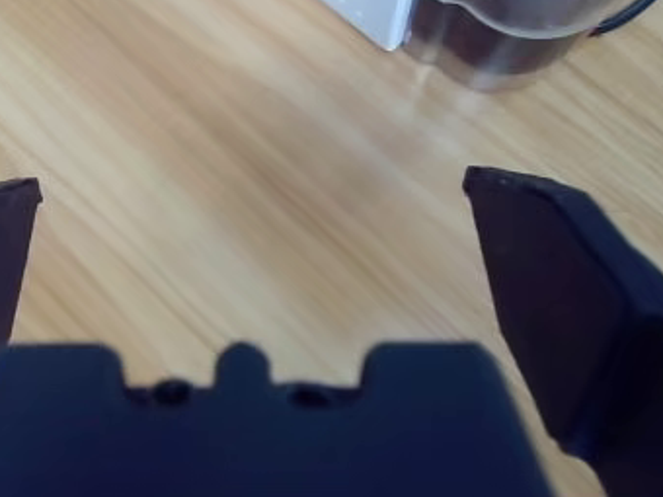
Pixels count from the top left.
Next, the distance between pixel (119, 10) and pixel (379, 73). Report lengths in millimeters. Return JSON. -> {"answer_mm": 155}
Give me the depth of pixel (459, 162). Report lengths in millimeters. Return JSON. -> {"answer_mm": 311}
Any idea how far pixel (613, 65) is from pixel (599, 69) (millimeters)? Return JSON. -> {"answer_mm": 7}
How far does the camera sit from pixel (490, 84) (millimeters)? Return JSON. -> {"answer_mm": 303}
